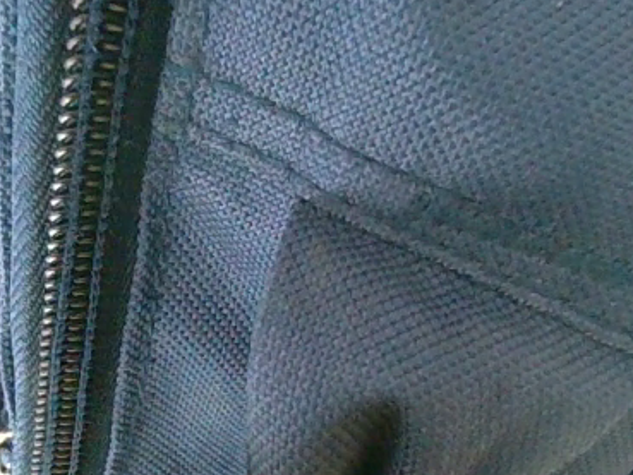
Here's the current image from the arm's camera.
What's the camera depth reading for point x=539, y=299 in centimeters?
6.7 cm, roughly.
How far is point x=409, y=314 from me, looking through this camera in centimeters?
Its depth is about 6.6 cm.
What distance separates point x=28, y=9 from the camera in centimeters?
It's roughly 6.7 cm from the lens.
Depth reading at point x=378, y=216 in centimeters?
Roughly 6.6 cm from the viewpoint.
